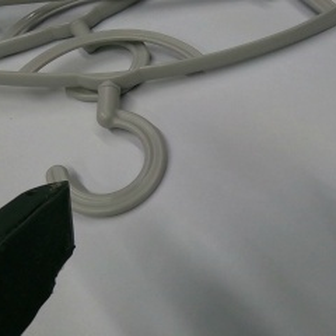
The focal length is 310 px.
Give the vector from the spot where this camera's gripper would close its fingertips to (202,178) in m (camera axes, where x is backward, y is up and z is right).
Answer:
(-0.048, 0.001, 0.001)

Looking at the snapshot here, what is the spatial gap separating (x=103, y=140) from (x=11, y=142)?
2.36 inches

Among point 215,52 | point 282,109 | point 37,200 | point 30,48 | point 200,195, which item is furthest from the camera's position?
point 30,48

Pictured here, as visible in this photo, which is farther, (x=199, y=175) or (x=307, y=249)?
(x=199, y=175)

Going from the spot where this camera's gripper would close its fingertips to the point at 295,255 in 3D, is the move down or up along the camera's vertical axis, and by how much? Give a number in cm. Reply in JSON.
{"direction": "down", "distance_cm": 3.2}

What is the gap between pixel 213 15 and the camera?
0.770 ft

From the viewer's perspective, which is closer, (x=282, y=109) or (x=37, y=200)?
(x=37, y=200)

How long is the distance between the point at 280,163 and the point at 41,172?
134 millimetres

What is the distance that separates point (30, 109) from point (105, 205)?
99 millimetres

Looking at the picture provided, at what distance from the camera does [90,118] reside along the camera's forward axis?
19.7cm

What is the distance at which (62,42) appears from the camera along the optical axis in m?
0.245

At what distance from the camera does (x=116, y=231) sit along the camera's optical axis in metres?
0.152

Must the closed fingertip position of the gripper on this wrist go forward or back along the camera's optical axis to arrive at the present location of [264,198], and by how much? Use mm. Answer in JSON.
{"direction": "forward", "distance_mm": 37}

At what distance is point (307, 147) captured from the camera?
0.521 ft

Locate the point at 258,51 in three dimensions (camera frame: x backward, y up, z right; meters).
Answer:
(-0.198, 0.078, 0.060)

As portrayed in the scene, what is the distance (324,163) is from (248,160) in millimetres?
39

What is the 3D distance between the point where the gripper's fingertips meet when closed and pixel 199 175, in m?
0.050

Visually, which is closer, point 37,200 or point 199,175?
point 37,200

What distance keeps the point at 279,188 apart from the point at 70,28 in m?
0.199

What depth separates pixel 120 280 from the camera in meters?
0.139

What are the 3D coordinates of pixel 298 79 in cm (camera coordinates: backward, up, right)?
(-18.6, 5.6, 8.3)

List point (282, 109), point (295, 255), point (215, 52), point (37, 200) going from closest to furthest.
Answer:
point (37, 200), point (295, 255), point (282, 109), point (215, 52)

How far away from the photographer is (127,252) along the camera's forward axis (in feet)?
0.478

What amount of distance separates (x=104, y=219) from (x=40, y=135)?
0.254ft

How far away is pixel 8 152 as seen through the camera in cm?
19.3

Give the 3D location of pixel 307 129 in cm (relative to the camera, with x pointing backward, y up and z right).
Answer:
(-16.5, 2.2, 7.8)

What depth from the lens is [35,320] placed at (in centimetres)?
13.5
